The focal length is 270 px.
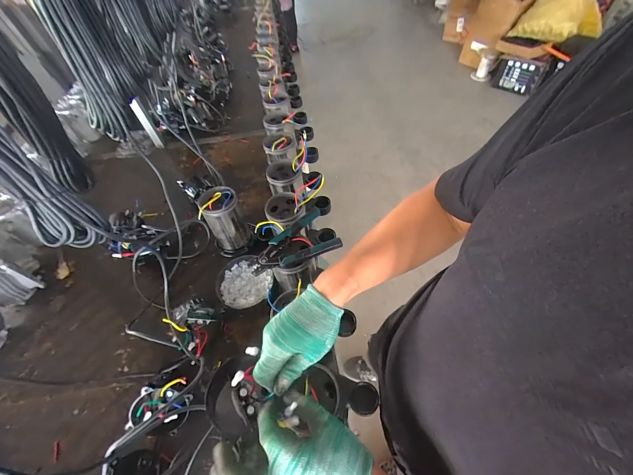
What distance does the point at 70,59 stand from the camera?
19.53 inches

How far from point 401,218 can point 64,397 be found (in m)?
0.783

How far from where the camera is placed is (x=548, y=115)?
21.9 cm

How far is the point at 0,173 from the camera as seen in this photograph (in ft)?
1.090

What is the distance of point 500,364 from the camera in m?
0.216

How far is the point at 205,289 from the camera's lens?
717mm

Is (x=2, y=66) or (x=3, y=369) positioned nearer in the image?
(x=2, y=66)

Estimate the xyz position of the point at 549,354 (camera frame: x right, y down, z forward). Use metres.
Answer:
(0.153, 0.077, 0.178)

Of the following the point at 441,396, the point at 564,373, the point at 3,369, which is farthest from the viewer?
the point at 3,369

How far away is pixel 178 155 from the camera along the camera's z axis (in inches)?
45.38

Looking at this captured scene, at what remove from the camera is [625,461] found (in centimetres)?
14.0

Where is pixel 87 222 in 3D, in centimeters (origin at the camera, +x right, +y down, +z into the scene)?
(-33.9, -2.2, 40.1)

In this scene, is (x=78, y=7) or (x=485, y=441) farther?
(x=78, y=7)

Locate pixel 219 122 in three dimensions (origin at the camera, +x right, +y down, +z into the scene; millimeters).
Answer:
(-422, -502, 1180)

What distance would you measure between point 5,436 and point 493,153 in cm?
100.5

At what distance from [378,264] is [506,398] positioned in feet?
0.639

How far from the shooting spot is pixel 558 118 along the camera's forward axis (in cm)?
20.9

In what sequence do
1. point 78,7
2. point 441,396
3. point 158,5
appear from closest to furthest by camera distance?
point 441,396 → point 78,7 → point 158,5

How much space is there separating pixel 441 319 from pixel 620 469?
0.147m

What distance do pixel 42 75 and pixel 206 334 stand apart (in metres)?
1.179

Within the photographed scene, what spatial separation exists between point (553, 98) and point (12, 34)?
1.412 m

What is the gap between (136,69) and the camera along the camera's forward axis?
67.7 centimetres

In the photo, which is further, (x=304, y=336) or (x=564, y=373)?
(x=304, y=336)
